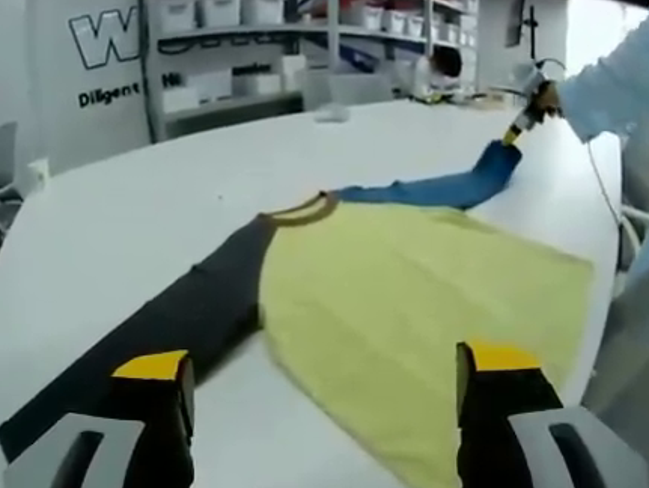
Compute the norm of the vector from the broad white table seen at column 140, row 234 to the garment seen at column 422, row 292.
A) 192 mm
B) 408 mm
B)
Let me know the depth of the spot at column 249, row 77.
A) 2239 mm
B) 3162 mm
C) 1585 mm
A)
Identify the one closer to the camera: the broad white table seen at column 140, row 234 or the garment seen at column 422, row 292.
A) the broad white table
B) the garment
B)
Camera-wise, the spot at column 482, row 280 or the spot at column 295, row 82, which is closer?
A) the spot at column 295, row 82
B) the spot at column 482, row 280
B)
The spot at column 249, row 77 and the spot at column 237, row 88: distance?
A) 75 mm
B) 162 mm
B)
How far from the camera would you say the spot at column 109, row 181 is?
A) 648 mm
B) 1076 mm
A)
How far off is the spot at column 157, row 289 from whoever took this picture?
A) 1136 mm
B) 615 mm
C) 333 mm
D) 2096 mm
C)
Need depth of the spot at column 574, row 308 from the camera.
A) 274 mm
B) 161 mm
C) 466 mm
A)
